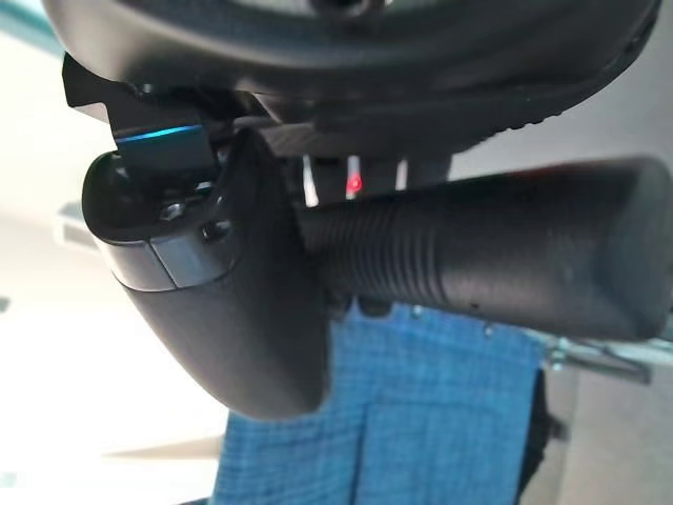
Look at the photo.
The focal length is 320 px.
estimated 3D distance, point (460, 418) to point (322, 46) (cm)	30.1
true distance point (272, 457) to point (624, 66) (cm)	19.8
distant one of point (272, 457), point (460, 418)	point (460, 418)
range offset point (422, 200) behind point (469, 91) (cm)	2.0
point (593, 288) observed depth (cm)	5.4
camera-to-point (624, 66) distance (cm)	5.6
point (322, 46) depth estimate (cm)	4.6
